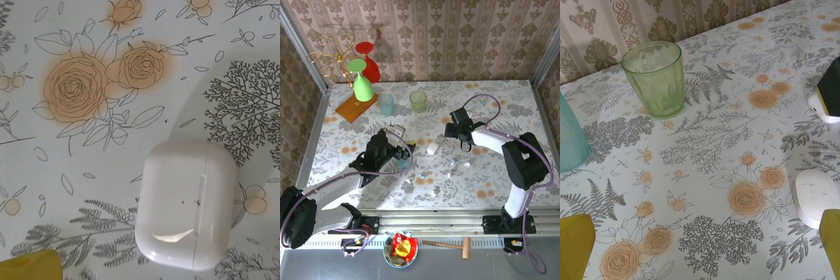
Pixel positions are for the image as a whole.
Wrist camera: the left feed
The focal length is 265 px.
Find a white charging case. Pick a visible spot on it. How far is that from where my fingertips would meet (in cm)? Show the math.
Where the fingertips would meet: pixel (175, 261), depth ≈ 9.3 cm
White charging case: pixel (185, 204), depth ≈ 11.7 cm
Forward = object depth − fingertip depth = 11.7 − 9.3 = 2.4 cm
Right of the fingertips ≈ 0.5 cm
Down from the fingertips ≈ -1.6 cm
Total distance = √(forward² + right² + down²) = √(2.4² + 0.5² + (-1.6)²) = 2.9 cm
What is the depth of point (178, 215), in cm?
11.7
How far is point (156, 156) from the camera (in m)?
0.127
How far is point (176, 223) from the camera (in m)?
0.117
